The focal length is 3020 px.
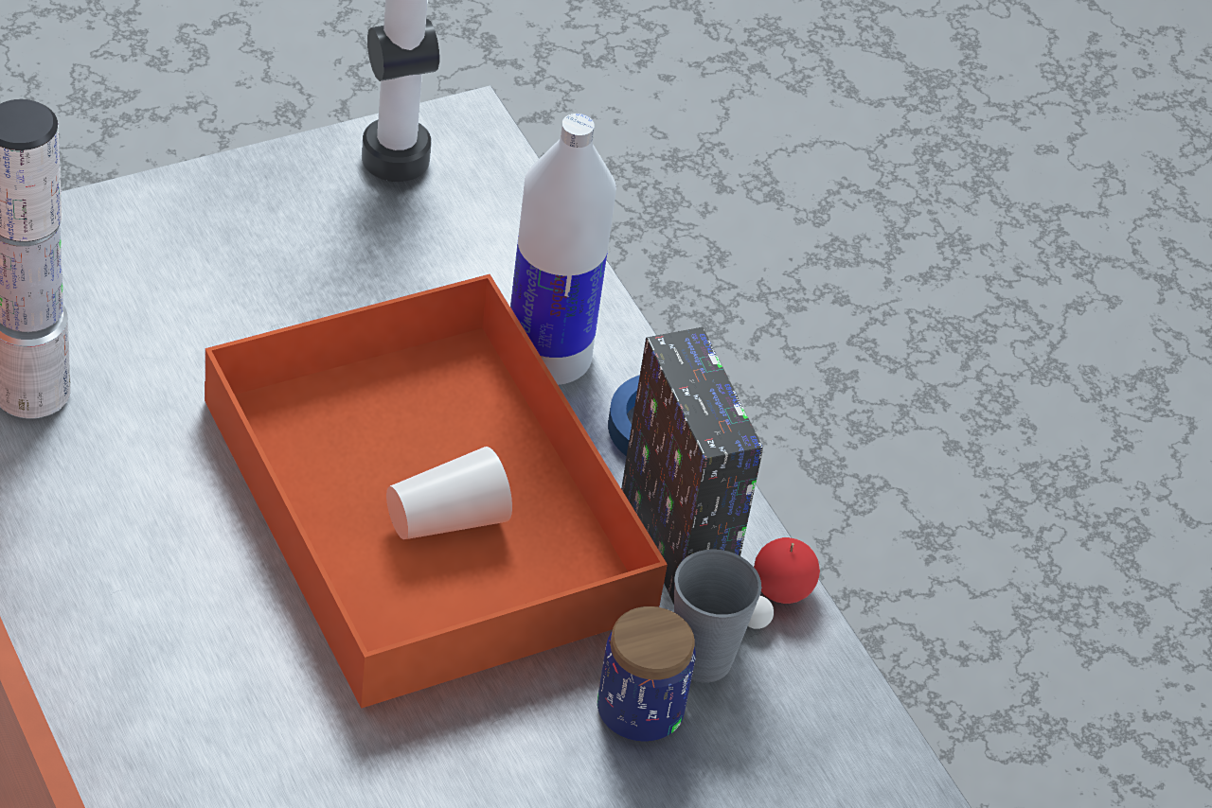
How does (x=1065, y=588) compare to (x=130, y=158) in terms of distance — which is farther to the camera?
(x=130, y=158)

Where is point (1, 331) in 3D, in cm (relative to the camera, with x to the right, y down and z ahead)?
(-56.8, -6.8, 283.7)

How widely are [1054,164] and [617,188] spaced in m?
0.644

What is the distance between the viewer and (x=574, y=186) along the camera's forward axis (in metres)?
2.833

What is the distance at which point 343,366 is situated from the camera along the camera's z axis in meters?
2.997

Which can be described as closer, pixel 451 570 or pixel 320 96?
pixel 451 570

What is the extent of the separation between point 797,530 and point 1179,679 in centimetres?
50.8

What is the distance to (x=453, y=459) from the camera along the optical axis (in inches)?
115.33

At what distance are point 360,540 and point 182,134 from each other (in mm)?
1489

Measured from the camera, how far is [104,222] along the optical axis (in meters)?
3.104

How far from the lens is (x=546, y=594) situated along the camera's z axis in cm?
282.7

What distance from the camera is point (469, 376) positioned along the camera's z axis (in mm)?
3006

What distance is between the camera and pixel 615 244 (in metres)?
4.143

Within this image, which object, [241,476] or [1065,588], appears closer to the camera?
[241,476]

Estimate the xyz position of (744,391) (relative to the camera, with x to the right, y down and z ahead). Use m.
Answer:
(0.183, -0.017, 3.980)

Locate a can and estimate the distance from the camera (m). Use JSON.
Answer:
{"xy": [35, 370], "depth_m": 2.860}

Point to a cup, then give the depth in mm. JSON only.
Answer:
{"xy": [452, 497], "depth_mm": 2815}

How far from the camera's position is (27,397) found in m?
2.886

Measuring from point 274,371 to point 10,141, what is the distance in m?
0.411
